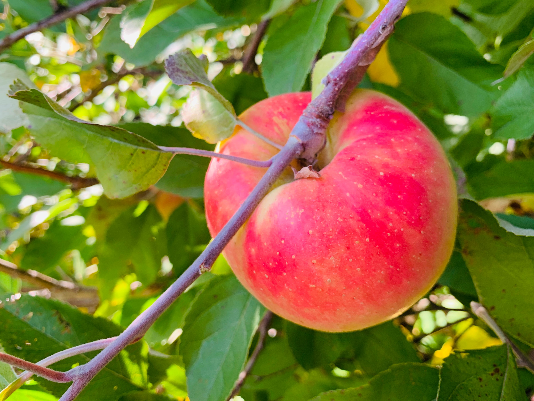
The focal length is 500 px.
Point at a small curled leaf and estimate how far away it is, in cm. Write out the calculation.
Location: (193, 75)
Edges: (170, 56), (235, 112)
Apparent size = sqrt((235 - 170)^2 + (112 - 56)^2) = 86 px
Real size: about 2.9 cm
Depth = focal length * real size / apparent size = 500 * 2.9 / 86 = 16.9 cm
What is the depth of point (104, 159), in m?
0.165
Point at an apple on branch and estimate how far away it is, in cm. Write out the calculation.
Location: (339, 213)
Edges: (206, 211), (456, 215)
Apparent size = sqrt((456 - 206)^2 + (215 - 211)^2) = 250 px
Real size: about 7.6 cm
Depth = focal length * real size / apparent size = 500 * 7.6 / 250 = 15.2 cm
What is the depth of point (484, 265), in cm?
18.4
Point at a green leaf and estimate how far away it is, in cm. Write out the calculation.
Location: (94, 146)
Edges: (11, 97), (158, 178)
Apparent size = sqrt((158 - 11)^2 + (178 - 97)^2) = 168 px
Real size: about 5.5 cm
Depth = focal length * real size / apparent size = 500 * 5.5 / 168 = 16.4 cm
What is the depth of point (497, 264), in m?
0.182
